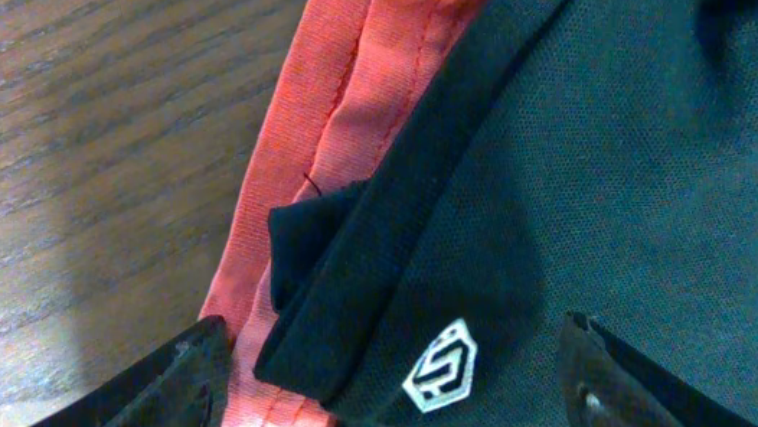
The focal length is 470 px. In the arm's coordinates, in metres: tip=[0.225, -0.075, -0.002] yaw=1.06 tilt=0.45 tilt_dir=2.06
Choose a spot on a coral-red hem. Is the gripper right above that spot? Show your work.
Coral-red hem: pixel (353, 113)
Going straight down, the gripper lands at: (389, 352)
Offset right in the picture ≈ -0.006 m
Offset up in the picture ≈ 0.048 m
Picture right, in the arm's axes = (cos(yaw), sin(yaw)) = (cos(1.06), sin(1.06)) = (0.489, 0.872)
Picture up, in the arm's axes = (-sin(yaw), cos(yaw)) = (-0.872, 0.489)
Move = offset right × picture right + offset up × picture up = -0.006 × (0.489, 0.872) + 0.048 × (-0.872, 0.489) = (-0.045, 0.018) m
New position = tip + move = (0.225, -0.075) + (-0.045, 0.018) = (0.180, -0.057) m
Length of the move = √((-0.045)² + 0.018²) = 0.048 m
Lined up (within 0.02 m)? 0.048 ≥ 0.02, so no
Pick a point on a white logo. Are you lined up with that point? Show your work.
White logo: pixel (446, 367)
Going straight down, the gripper lands at: (389, 352)
Offset right in the picture ≈ 0.013 m
Offset up in the picture ≈ -0.005 m
Picture right, in the arm's axes = (cos(yaw), sin(yaw)) = (cos(1.06), sin(1.06)) = (0.489, 0.872)
Picture up, in the arm's axes = (-sin(yaw), cos(yaw)) = (-0.872, 0.489)
Move = offset right × picture right + offset up × picture up = 0.013 × (0.489, 0.872) + (-0.005) × (-0.872, 0.489) = (0.011, 0.009) m
New position = tip + move = (0.225, -0.075) + (0.011, 0.009) = (0.236, -0.066) m
Length of the move = √(0.011² + 0.009²) = 0.014 m
Lined up (within 0.02 m)? 0.014 < 0.02, so yes
